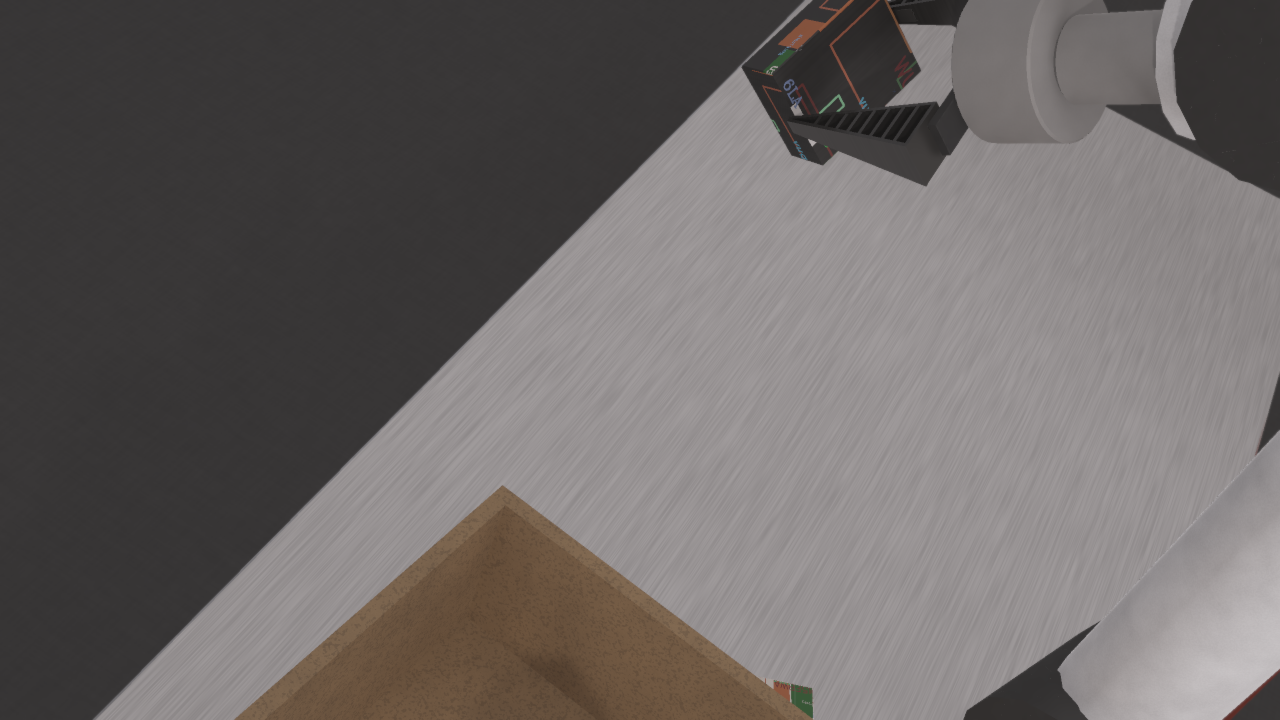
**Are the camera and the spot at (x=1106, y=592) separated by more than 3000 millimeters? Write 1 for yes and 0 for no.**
0

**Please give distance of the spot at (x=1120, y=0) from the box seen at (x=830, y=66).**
3115 millimeters

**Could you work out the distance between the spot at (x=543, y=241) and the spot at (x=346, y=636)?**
1739 millimeters

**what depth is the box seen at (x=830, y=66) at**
874 millimeters

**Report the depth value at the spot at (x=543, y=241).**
2534 millimeters

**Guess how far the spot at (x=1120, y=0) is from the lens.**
3724 millimeters

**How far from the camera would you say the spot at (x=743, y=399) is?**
1218 millimeters

